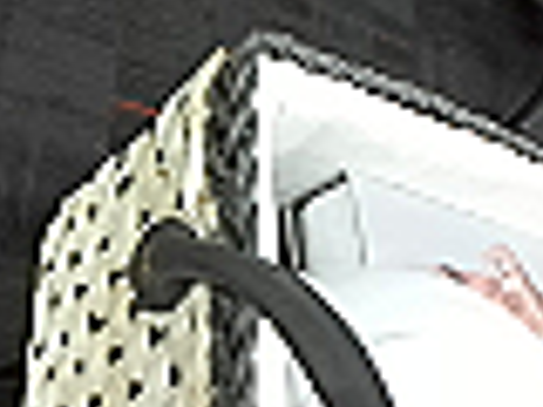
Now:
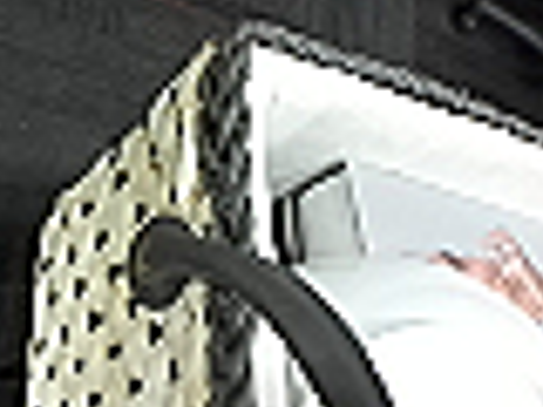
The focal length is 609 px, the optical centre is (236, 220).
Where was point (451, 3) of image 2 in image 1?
out of view
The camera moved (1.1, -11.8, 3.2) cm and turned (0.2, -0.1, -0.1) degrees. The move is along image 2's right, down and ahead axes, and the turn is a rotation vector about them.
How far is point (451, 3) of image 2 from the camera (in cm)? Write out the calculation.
In image 1: out of view, so can't triangulate
Depth ≈ 139.1 cm
